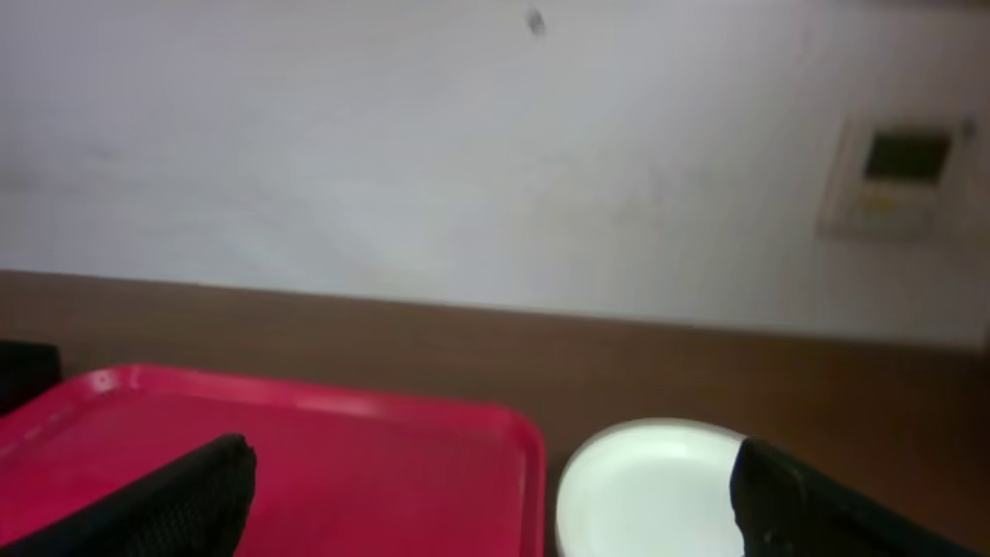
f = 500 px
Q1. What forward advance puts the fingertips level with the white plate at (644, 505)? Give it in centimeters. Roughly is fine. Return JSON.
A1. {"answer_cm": 18}

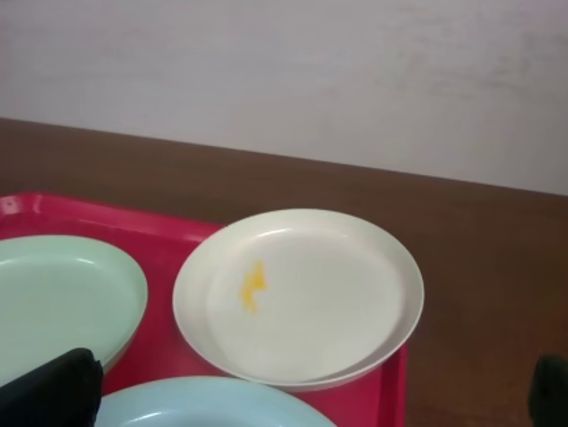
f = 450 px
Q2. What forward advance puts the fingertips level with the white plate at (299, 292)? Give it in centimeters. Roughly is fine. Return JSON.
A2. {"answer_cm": 23}

